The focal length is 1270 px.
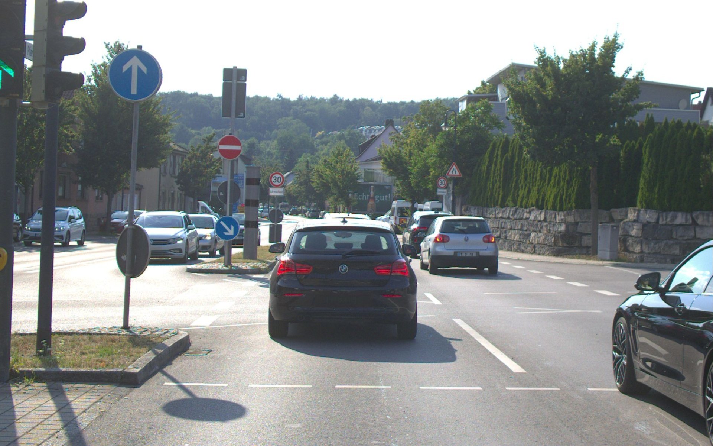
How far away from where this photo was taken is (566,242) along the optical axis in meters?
47.6

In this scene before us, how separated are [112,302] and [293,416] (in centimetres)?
1155

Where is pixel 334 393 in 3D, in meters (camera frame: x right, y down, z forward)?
(-0.17, 1.44, 10.61)

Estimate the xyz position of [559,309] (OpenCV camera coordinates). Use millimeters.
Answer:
(3310, 1462, 20552)

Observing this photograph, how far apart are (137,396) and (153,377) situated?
2.77ft

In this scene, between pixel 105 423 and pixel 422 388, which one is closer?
pixel 105 423

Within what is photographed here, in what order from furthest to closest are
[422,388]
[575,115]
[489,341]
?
[575,115] → [489,341] → [422,388]

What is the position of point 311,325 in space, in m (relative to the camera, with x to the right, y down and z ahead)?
(-0.50, 1.23, 14.70)

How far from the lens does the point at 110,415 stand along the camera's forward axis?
912cm

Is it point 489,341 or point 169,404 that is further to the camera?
point 489,341

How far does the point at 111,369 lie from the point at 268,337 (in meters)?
4.29

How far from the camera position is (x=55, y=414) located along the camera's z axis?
9.15 metres

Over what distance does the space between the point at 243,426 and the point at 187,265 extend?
23.9 meters

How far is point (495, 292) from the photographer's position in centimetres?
2463

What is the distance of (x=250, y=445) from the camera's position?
8.21m

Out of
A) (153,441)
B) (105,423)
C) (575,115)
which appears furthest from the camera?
(575,115)

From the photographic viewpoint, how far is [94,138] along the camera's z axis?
72.5 metres

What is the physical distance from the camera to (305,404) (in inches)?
396

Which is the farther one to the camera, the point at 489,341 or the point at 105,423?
the point at 489,341

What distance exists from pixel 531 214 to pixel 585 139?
11.0 m

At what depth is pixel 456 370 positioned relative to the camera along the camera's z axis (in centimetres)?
1218

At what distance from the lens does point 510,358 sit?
13.3 m

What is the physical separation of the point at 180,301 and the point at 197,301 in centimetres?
27
